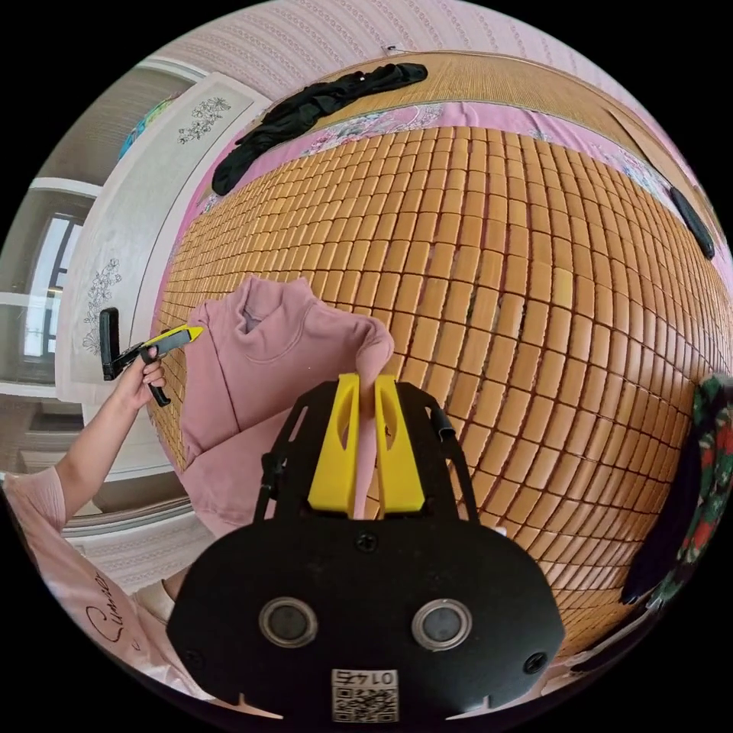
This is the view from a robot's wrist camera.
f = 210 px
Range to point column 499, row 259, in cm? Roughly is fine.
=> 15
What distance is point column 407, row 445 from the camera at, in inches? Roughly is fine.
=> 3
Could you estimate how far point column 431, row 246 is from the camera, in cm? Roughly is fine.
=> 18
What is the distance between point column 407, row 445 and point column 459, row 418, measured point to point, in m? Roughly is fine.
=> 0.11
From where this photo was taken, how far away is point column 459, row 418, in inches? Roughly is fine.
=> 7
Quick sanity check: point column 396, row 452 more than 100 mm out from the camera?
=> No
